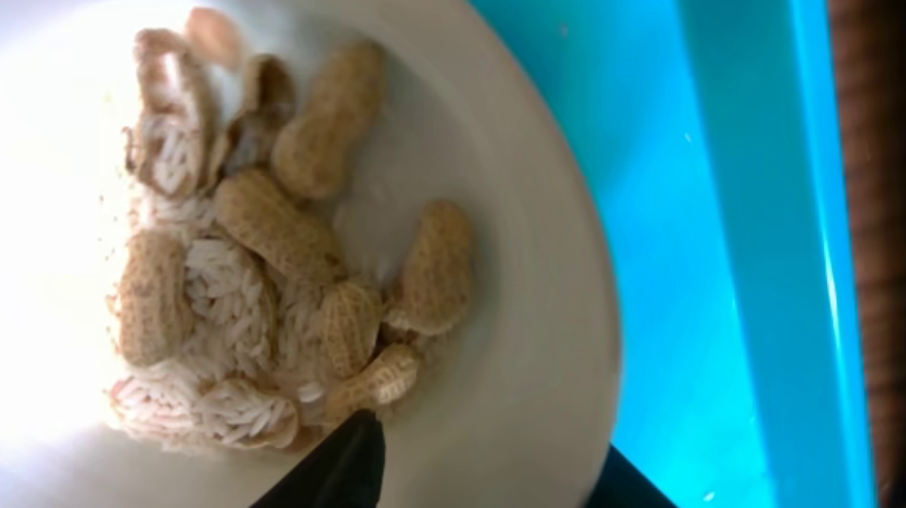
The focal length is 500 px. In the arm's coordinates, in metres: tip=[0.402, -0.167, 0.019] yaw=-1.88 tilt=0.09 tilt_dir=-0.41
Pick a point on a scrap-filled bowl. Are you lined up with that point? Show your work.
Scrap-filled bowl: at (119, 450)
Spot straight below the gripper: (464, 427)
Gap right in the image ≈ -0.081 m
Gap up in the image ≈ -0.017 m
Image right, in the arm's axes = (cos(yaw), sin(yaw)) = (cos(-1.88), sin(-1.88)) = (-0.304, -0.953)
Image up, in the arm's axes = (-sin(yaw), cos(yaw)) = (0.953, -0.304)
Move = gap right × image right + gap up × image up = -0.081 × (-0.304, -0.953) + (-0.017) × (0.953, -0.304) = (0.008, 0.082) m
Target = tip + move = (0.402, -0.167) + (0.008, 0.082) = (0.410, -0.085) m
Distance to move = √(0.008² + 0.082²) = 0.082 m
Lined up (within 0.02 m)? 0.082 ≥ 0.02, so no
